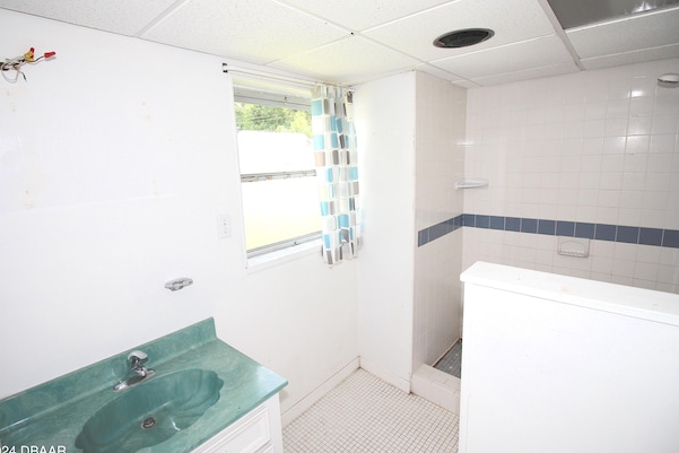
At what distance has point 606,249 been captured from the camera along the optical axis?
240 cm

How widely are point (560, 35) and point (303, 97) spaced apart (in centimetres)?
149

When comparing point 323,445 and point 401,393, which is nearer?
point 323,445

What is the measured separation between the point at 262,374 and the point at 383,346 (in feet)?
4.58

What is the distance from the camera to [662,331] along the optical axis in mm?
862

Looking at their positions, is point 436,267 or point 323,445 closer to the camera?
point 323,445

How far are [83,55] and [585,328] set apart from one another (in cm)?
195

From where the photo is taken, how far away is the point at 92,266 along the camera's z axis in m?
1.33

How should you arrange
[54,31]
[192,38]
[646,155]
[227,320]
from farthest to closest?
1. [646,155]
2. [227,320]
3. [192,38]
4. [54,31]

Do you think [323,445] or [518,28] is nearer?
[518,28]

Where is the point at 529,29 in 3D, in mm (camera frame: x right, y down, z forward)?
(832, -861, 1492)

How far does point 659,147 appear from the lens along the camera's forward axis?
2.15 m

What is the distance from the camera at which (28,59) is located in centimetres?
113

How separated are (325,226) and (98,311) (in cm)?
132

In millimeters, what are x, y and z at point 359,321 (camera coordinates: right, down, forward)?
(165, 781, 2736)

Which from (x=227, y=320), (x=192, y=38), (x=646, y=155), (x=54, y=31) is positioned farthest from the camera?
(x=646, y=155)

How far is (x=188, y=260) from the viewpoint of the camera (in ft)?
5.38

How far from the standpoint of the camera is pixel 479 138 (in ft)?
9.35

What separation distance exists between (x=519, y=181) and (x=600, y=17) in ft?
4.57

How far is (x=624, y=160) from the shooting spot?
227cm

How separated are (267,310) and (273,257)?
0.33 metres

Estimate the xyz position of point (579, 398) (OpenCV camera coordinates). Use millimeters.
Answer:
(726, 522, 1013)

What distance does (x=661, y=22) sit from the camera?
1.50 metres
